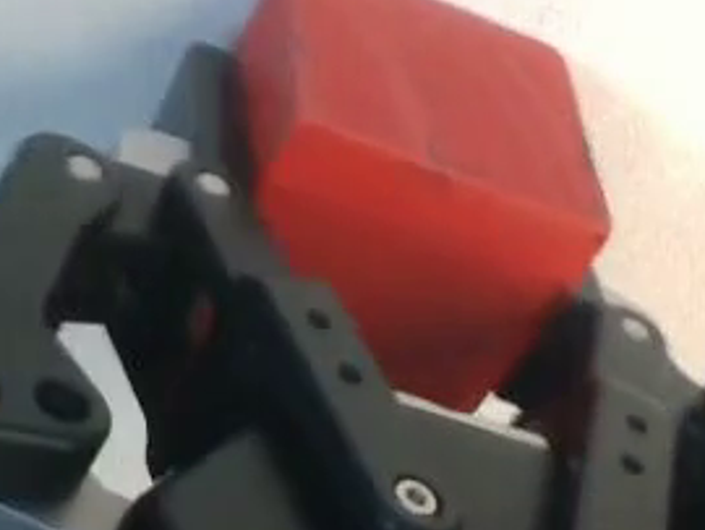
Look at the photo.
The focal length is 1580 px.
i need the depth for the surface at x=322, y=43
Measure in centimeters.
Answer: 23.6 centimeters
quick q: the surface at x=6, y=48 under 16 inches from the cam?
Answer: yep
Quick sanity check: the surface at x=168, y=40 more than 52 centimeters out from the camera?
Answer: nope
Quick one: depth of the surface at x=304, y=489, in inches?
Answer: 6.0 inches
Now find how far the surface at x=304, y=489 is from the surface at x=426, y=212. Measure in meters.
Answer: 0.072 meters
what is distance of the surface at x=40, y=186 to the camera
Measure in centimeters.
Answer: 18.7 centimeters
